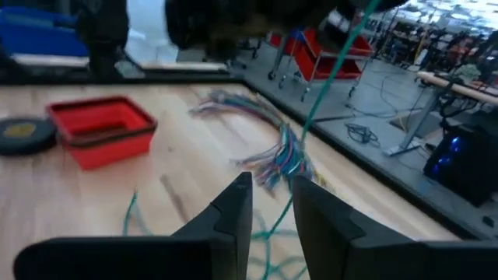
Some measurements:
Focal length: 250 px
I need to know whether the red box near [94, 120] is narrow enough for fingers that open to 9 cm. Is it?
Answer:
no
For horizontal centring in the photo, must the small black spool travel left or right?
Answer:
right
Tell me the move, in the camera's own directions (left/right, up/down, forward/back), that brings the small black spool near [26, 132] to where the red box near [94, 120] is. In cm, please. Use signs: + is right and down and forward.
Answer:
5.5, -2.0, 5.8
